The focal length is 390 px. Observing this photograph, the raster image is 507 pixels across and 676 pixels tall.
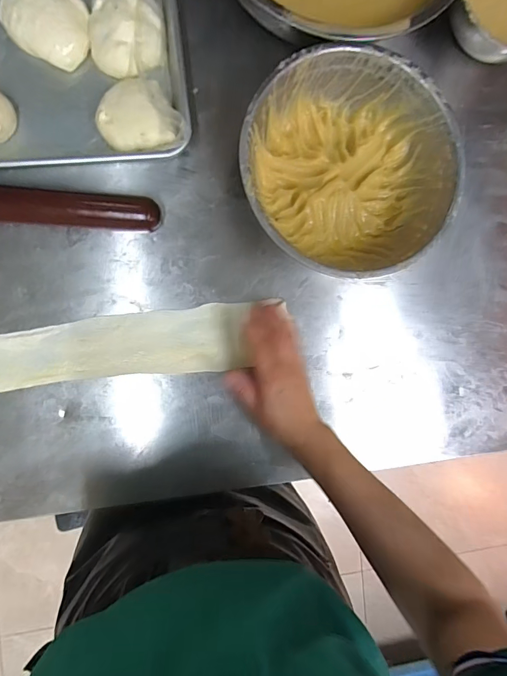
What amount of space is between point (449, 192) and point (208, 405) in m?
0.385

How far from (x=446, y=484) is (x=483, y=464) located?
0.219 meters

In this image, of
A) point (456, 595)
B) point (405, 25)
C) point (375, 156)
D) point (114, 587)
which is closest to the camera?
point (456, 595)

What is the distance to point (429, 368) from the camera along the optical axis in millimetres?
514

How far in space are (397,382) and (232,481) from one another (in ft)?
0.826

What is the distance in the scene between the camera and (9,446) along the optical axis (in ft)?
1.452

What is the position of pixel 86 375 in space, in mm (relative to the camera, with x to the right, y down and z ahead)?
(-195, 44, 452)

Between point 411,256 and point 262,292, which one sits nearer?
point 411,256

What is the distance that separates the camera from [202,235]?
47.3 centimetres

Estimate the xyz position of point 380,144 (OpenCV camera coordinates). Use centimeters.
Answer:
(16.2, -24.8, 49.5)

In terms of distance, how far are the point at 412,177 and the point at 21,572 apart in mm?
1532

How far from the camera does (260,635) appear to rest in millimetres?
233

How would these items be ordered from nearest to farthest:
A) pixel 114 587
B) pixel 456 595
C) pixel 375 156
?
1. pixel 456 595
2. pixel 114 587
3. pixel 375 156

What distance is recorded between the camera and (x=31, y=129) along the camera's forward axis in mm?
443

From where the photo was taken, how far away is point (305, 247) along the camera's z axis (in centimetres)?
47.2

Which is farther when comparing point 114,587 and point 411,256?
point 411,256

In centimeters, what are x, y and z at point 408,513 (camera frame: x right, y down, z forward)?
(15.3, 17.3, 38.1)

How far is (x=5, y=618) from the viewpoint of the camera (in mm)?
1211

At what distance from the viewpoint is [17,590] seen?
4.038ft

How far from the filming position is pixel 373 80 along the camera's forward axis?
45.5 cm

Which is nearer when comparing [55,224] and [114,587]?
[114,587]

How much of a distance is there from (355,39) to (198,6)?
205 mm

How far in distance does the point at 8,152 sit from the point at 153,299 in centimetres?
22.4
